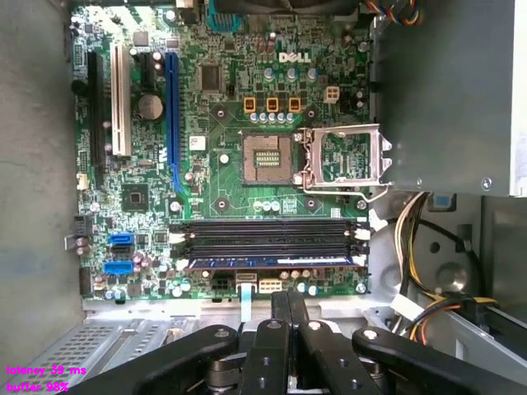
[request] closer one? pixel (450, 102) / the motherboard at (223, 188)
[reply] That would be pixel (450, 102).
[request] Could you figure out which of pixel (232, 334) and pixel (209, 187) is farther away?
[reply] Looks like pixel (209, 187).
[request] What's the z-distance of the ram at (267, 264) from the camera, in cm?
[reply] Roughly 25.3 cm.
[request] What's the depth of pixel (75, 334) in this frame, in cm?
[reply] 25.7 cm.
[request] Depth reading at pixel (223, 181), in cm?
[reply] That's 27.2 cm.
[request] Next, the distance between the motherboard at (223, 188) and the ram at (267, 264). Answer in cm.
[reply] They're about 7.3 cm apart.
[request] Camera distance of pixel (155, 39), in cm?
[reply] About 26.4 cm.
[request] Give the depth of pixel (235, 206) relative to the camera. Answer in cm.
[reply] 27.4 cm or so.
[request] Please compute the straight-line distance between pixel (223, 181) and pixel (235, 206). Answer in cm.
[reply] Estimated: 2.3 cm.
